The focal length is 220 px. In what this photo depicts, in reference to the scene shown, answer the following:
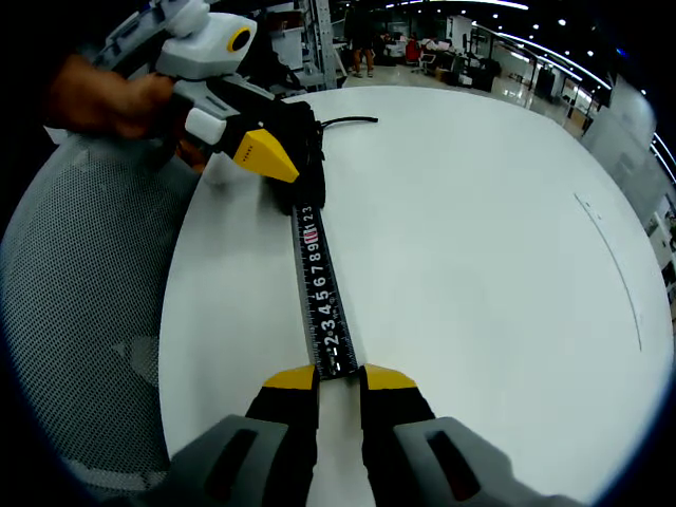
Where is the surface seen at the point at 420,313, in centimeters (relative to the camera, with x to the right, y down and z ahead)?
(5.3, 3.5, 14.1)

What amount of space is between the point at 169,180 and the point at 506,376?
0.408 m

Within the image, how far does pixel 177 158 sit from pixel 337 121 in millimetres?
243

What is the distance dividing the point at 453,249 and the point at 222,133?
199mm

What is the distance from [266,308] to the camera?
15.1cm

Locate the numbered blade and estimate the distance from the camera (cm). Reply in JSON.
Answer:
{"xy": [320, 290], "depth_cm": 14.0}

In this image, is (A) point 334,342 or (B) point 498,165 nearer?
(A) point 334,342

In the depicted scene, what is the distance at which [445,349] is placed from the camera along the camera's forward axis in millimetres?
126

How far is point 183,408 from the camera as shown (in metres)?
0.109

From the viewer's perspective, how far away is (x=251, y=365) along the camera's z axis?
0.129 m

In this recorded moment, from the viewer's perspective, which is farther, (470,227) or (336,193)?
(336,193)

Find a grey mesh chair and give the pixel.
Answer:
(85, 316)

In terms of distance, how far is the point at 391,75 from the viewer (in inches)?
114.48

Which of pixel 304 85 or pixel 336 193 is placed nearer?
pixel 336 193

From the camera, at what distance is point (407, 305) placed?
145 mm

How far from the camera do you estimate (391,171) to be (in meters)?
0.221

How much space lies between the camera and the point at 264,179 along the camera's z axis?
0.232 meters

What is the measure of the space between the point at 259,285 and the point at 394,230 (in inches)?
4.56

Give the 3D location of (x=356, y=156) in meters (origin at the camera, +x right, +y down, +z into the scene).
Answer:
(0.017, -0.122, 0.241)
